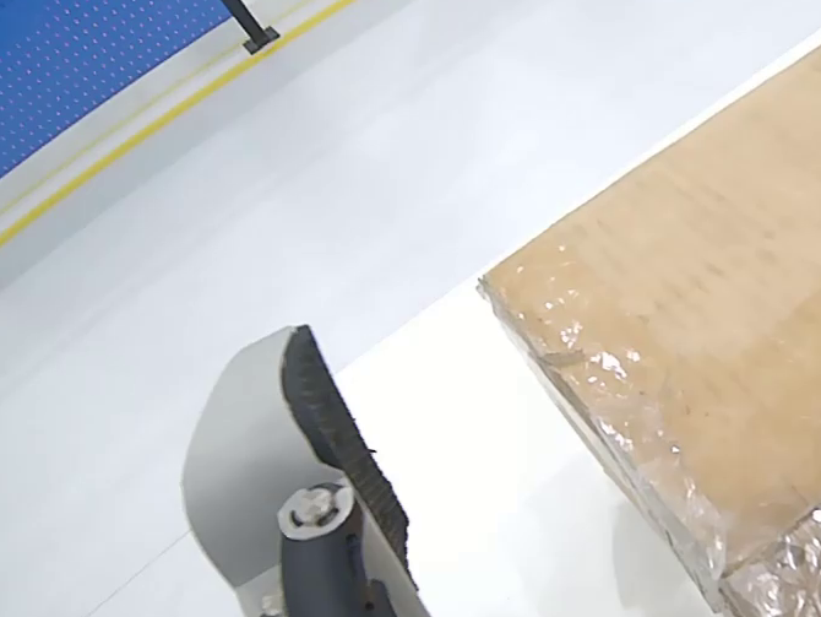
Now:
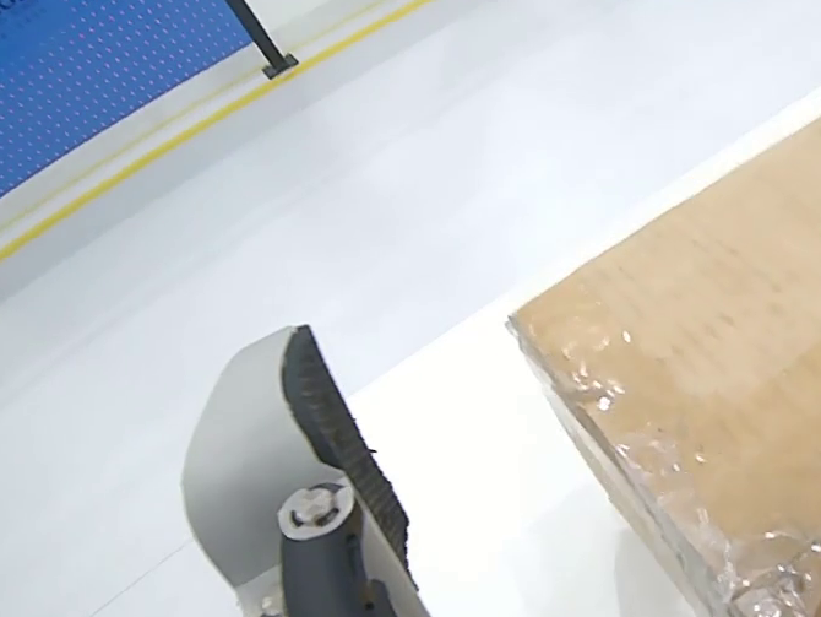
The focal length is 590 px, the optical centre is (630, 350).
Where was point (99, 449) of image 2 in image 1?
[103, 437]
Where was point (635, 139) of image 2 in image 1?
[627, 101]
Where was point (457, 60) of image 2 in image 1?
[442, 26]
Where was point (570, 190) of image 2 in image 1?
[563, 157]
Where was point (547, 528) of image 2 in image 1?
[541, 502]
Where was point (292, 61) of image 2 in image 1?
[273, 35]
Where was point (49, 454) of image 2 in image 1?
[53, 444]
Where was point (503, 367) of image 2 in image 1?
[491, 337]
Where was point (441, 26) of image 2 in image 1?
out of view
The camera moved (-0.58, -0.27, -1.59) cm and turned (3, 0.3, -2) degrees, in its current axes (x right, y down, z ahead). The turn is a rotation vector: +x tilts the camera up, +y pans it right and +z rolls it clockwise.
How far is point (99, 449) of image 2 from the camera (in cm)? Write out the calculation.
Same point in image 1: (103, 437)
Lens distortion: too large to triangulate
Estimated depth: about 132.6 cm
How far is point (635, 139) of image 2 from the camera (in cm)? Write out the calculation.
Same point in image 1: (627, 101)
Lens distortion: small
With the camera's turn undone = (627, 101) rotated by (-3, -0.3, 2) degrees = (632, 137)
Parallax in x = 632 - 635 = -3 px, too small to triangulate
Estimated depth: about 162.6 cm
